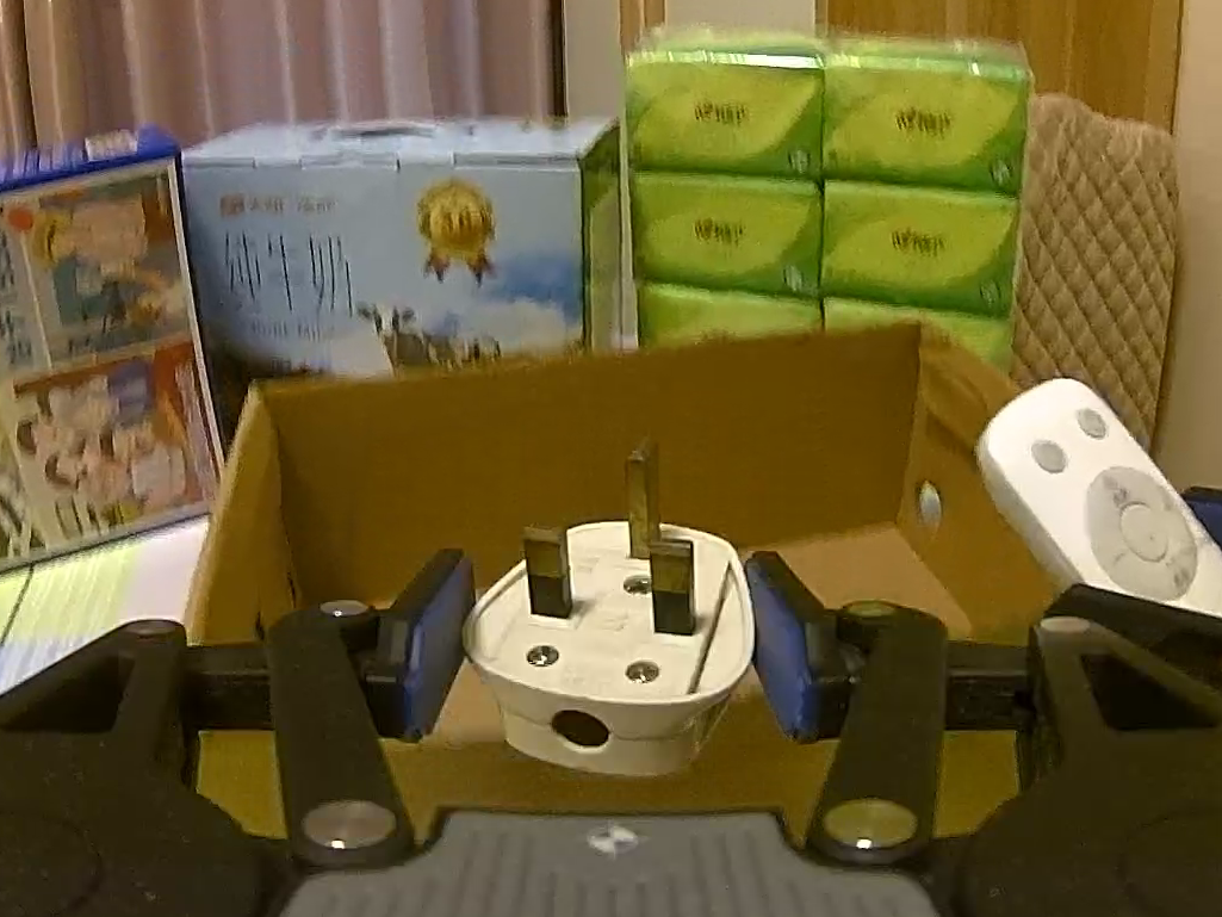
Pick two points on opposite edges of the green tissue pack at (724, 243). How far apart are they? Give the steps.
Physical span ≈ 7.7 cm
Opposite edges: (721, 289), (729, 176)
Span in the image = √((729 − 721)² + (289 − 176)²) = 113 px
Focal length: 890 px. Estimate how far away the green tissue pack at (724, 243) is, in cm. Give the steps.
Depth = focal length × physical span / span in the image = 890 × 7.7 / 113 = 60.6 cm
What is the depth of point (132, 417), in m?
0.449
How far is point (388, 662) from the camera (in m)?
0.100
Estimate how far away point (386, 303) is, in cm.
51.0
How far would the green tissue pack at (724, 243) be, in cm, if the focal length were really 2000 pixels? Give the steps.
Depth = focal length × physical span / span in the image = 2000 × 7.7 / 113 = 136.3 cm
